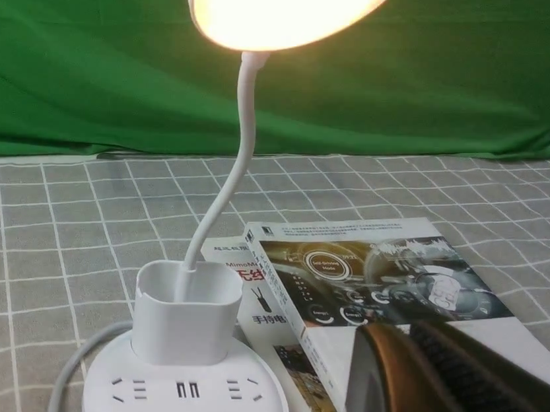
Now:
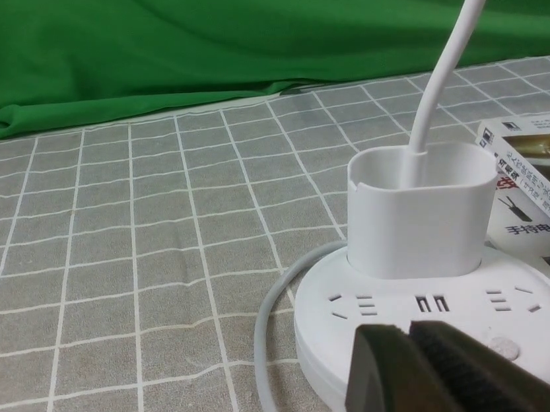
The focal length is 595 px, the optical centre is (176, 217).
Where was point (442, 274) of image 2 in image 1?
[198, 363]
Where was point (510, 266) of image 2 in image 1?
[247, 359]
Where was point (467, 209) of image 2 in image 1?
[219, 320]
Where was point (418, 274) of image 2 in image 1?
[182, 362]
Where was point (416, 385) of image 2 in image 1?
on the gripper
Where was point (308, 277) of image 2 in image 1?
[98, 360]
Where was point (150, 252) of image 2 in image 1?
out of view
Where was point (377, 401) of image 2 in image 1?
on the gripper
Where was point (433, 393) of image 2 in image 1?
on the gripper
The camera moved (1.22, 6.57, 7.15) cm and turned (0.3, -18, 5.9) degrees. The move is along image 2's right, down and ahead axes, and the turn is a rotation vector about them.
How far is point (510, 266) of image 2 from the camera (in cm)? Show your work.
Match in image 1: (247, 359)
Lens distortion: small
With the camera's turn undone = (247, 359) rotated by (-0.3, 18, -5.9) degrees = (468, 357)
Disparity in y = 357 - 266 = 91 px
Pixels from centre = 357 - 217 = 140 px
Depth = (focal length * move down - pixels from centre * move ahead) / disparity = (595 * 6.57 - 140 * 7.15) / 91 = (3909.15 - 1001) / 91 = 2908.15 / 91 = 32.0 cm
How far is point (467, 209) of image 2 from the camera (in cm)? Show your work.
Match in image 1: (219, 320)
Lens distortion: small
With the camera's turn undone = (219, 320) rotated by (-0.3, 18, -5.9) degrees = (430, 316)
Disparity in y = 316 - 209 = 107 px
Pixels from centre = 316 - 217 = 99 px
Depth = (focal length * move down - pixels from centre * move ahead) / disparity = (595 * 6.57 - 99 * 7.15) / 107 = (3909.15 - 707.85) / 107 = 3201.3 / 107 = 29.9 cm
